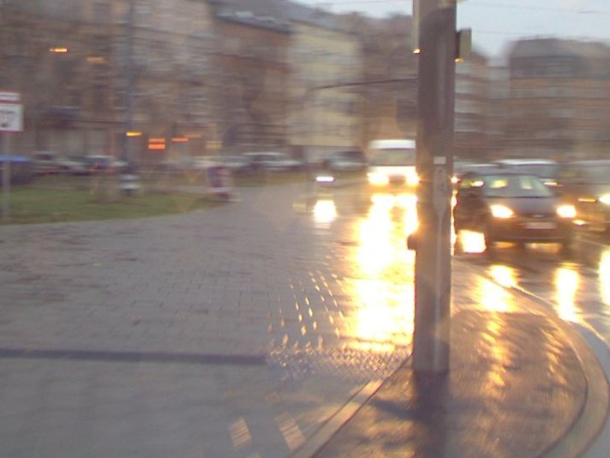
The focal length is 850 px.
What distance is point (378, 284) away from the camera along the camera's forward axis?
34.1 ft

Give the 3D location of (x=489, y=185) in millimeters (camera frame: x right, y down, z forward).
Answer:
(3717, -899, 18373)

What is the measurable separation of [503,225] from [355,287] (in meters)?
7.36

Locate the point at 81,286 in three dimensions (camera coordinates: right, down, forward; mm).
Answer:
(-2459, 613, 9151)

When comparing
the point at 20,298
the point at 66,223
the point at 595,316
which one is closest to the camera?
the point at 20,298

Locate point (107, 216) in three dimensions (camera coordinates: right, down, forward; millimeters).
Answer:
(-4478, -254, 18815)

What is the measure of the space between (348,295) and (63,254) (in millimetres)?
4435

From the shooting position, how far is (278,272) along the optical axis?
1087cm

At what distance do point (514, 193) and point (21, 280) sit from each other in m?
10.8

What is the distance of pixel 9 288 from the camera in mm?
8864

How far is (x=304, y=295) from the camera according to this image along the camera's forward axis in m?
9.26

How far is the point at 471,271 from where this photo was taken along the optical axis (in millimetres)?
12120

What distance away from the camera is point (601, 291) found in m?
11.2

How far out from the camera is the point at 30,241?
1305 centimetres

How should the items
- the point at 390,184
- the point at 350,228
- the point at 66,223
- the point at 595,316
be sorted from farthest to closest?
the point at 390,184 → the point at 350,228 → the point at 66,223 → the point at 595,316

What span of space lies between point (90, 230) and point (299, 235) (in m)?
3.93

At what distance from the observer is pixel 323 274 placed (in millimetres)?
10967

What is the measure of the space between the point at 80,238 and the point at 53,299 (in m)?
5.55

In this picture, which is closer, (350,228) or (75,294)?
(75,294)

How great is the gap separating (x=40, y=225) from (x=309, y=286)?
767 centimetres

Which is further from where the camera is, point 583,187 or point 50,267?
point 583,187

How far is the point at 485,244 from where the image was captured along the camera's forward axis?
1701cm

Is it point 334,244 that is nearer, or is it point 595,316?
point 595,316
